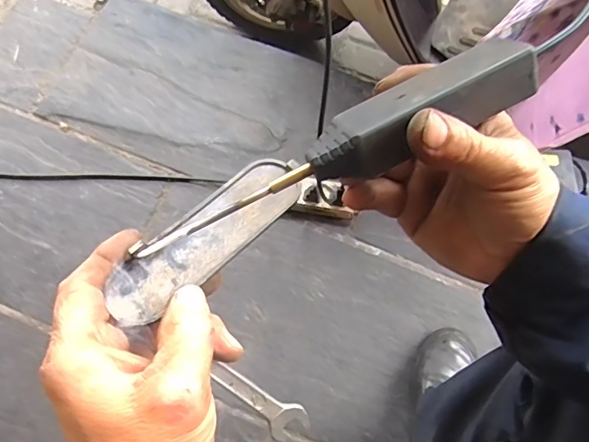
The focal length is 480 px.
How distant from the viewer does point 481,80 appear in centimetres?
22.6

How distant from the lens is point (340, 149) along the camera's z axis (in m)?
0.228

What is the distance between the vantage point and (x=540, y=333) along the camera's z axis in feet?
0.865

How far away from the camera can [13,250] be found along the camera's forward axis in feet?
2.574

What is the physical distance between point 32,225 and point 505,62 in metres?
0.787

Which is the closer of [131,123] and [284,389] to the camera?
[284,389]

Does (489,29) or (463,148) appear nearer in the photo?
(463,148)

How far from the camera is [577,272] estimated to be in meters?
0.239

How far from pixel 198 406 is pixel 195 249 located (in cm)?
8.5

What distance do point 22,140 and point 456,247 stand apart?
82.8cm

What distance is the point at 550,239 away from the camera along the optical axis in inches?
9.44

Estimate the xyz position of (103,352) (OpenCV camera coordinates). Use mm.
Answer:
(-83, 57, 206)

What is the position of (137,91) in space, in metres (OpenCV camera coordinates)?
(-0.292, -0.240, 0.883)

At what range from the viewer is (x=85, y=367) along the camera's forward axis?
0.659ft

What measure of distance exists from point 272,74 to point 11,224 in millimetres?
530

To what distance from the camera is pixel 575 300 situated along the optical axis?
24.4 cm

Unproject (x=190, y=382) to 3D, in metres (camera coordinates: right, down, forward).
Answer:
(-0.043, 0.066, 0.196)

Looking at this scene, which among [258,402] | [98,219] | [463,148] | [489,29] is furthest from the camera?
[489,29]

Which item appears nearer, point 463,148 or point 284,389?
point 463,148

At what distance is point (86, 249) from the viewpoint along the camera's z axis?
31.25 inches

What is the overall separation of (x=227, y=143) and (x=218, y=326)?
650mm

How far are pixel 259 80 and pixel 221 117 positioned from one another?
0.103 metres

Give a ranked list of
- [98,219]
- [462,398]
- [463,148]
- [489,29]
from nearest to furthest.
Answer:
[463,148] → [462,398] → [98,219] → [489,29]
